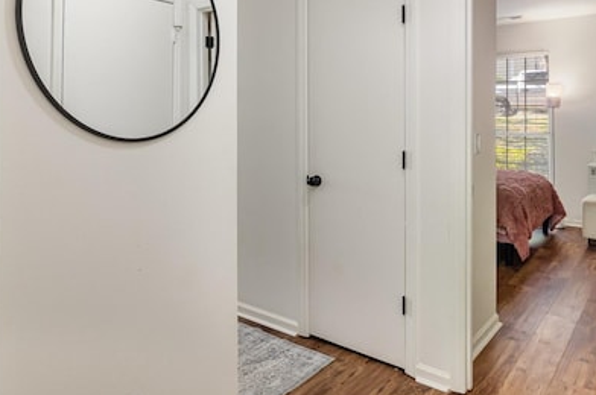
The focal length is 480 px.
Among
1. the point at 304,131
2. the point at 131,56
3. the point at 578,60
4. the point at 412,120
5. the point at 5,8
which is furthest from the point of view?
the point at 578,60

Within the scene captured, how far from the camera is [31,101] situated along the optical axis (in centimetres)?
118

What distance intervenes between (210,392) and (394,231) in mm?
1266

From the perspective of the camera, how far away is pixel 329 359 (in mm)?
2698

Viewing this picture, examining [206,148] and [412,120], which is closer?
[206,148]

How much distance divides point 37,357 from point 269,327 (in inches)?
77.9

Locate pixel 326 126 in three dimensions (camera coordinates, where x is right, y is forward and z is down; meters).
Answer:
(0.16, 2.76, -0.41)

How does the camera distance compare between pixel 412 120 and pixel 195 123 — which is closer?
pixel 195 123

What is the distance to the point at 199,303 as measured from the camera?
5.50 feet

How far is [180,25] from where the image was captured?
1.50 metres

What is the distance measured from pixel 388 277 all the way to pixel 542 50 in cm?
504

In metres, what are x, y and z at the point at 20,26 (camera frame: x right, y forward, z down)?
(-0.66, 1.13, -0.41)

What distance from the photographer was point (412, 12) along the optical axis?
234 centimetres

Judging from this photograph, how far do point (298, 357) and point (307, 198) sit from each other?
0.90 meters

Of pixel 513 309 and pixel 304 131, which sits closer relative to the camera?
pixel 304 131

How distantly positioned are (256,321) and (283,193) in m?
0.88

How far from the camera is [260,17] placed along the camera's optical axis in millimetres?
2993

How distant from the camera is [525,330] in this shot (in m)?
3.05

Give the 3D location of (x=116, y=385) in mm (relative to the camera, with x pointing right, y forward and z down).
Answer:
(-531, 1438, 546)

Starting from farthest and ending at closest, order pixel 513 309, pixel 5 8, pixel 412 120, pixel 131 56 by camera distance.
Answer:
pixel 513 309 → pixel 412 120 → pixel 131 56 → pixel 5 8

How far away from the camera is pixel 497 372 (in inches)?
100

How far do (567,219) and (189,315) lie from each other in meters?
5.78

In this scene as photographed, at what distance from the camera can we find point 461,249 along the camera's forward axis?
2.31 m
